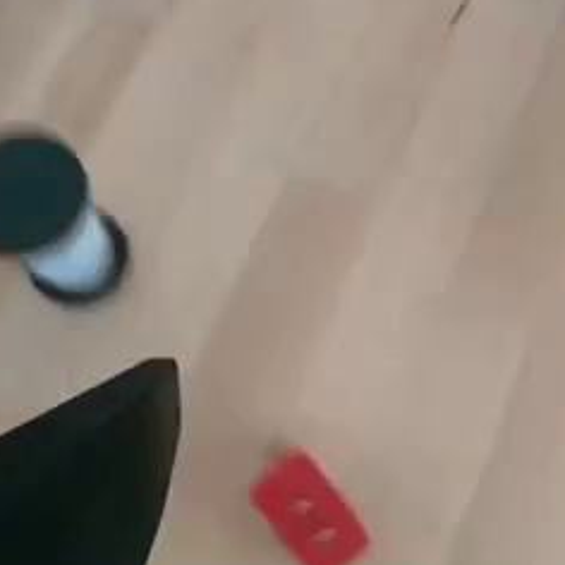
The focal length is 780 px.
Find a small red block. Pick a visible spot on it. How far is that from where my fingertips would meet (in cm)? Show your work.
Where the fingertips would meet: pixel (436, 388), depth ≈ 10.9 cm
Small red block: pixel (298, 499), depth ≈ 33.9 cm
Forward = object depth − fingertip depth = 33.9 − 10.9 = 23.0 cm
Right of the fingertips ≈ -3.8 cm
Down from the fingertips ≈ 8.7 cm
Total distance = √(forward² + right² + down²) = √(23.0² + (-3.8)² + 8.7²) = 24.9 cm
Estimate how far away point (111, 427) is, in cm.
8.4
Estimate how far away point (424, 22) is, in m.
0.415
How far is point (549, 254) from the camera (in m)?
0.391
